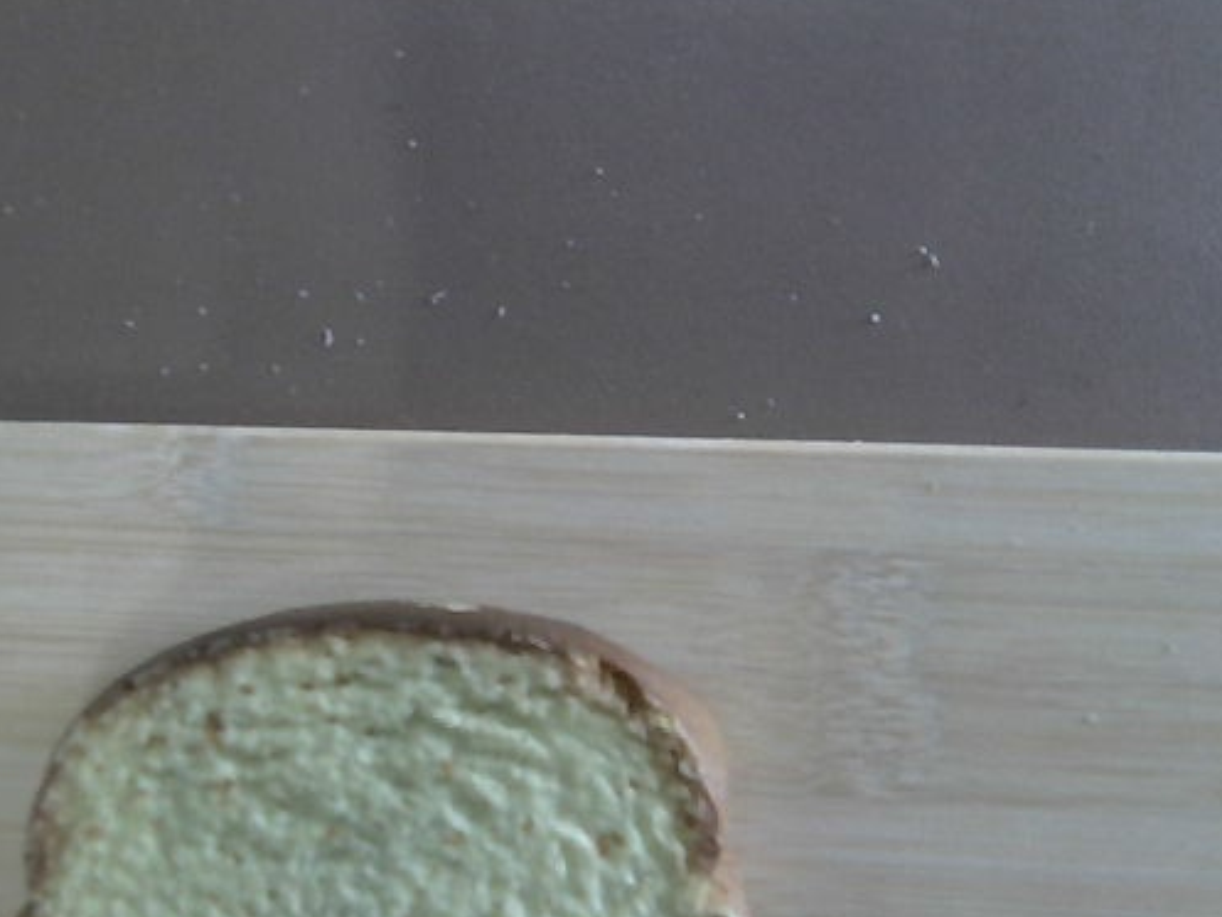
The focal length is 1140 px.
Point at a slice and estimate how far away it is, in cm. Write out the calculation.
Position in the image: (399, 842)
Opposite edges: (30, 845), (719, 845)
Span in pixels = 719 - 30 = 689 px
Actual span ≈ 10.0 cm
Distance from the camera = focal length · actual span / span in pixels = 1140 · 10.0 / 689 = 16.5 cm
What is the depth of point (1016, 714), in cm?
17.4
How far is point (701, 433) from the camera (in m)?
0.20
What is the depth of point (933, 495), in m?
0.18
